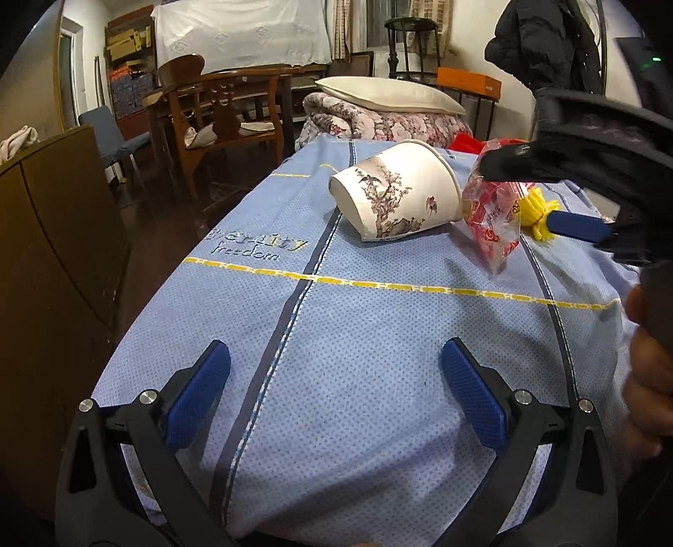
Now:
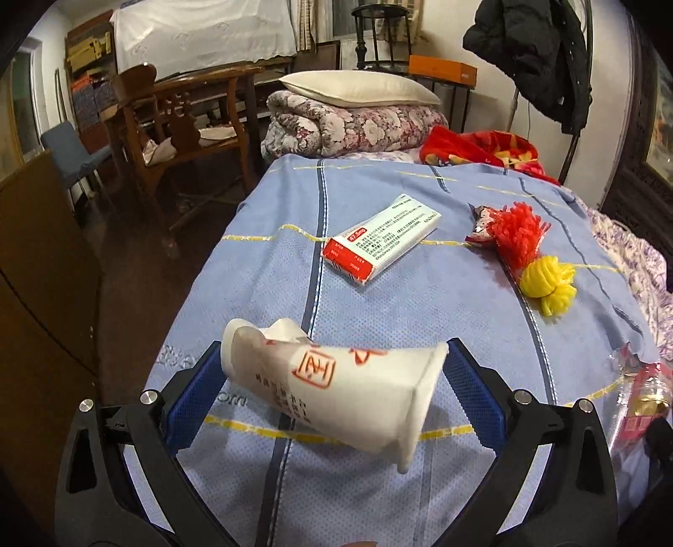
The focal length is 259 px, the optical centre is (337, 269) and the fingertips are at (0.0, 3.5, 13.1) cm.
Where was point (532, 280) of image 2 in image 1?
[522, 208]
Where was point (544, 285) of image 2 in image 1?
[531, 210]
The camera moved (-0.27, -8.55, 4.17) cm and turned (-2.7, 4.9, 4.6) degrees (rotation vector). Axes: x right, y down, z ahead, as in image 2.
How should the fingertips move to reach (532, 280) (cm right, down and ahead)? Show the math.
Same point in image 1: (522, 208)
Lens distortion: too large to triangulate
Depth ≈ 15.5 cm
Right of the camera ≈ 14.8 cm
Down from the camera ≈ 0.9 cm
From the fingertips = (right, down, depth) − fingertips = (14.8, 0.9, 15.5) − (0.0, 3.5, 13.1) = (14.8, -2.6, 2.4) cm
Would the fingertips close on that exact spot? no
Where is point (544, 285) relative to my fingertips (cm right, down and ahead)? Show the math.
Same point in image 1: (531, 210)
Lens distortion: too large to triangulate
Depth ≈ 14.7 cm
Right of the camera ≈ 15.4 cm
Down from the camera ≈ 1.2 cm
From the fingertips = (right, down, depth) − fingertips = (15.4, 1.2, 14.7) − (0.0, 3.5, 13.1) = (15.4, -2.3, 1.6) cm
Would the fingertips close on that exact spot? no
